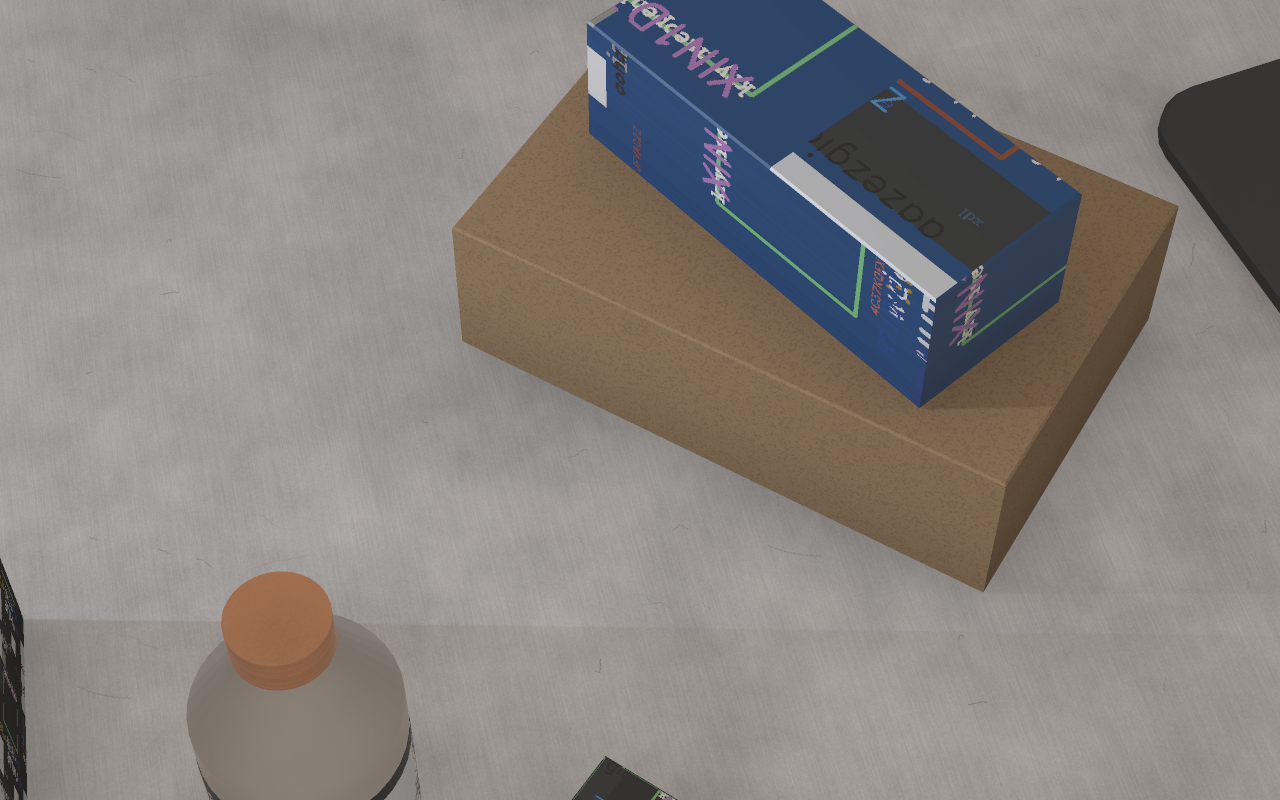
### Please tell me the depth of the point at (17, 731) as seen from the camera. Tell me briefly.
That's 79.0 cm.

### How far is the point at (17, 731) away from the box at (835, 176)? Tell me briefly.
32.2 cm or so.

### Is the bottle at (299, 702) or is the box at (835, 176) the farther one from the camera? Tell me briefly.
The box is the farther one.

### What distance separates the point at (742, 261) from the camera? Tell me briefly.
About 84.4 cm from the camera.

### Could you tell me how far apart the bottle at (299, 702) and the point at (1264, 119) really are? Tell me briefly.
approx 49.2 cm

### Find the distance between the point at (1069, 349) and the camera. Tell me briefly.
It's about 82.1 cm away.

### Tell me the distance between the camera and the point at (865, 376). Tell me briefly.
Around 81.4 cm.

